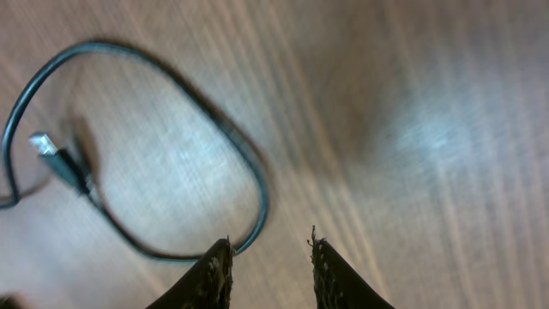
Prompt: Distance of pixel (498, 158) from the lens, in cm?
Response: About 12.3 centimeters from the camera.

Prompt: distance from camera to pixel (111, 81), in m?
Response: Depth: 0.160 meters.

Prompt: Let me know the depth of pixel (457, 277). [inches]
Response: Estimated at 5.9 inches.

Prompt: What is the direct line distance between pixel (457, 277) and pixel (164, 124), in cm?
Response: ~18.5 centimeters

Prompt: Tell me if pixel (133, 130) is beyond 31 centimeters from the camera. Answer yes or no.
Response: no

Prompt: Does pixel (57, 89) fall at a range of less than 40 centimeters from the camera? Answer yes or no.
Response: yes

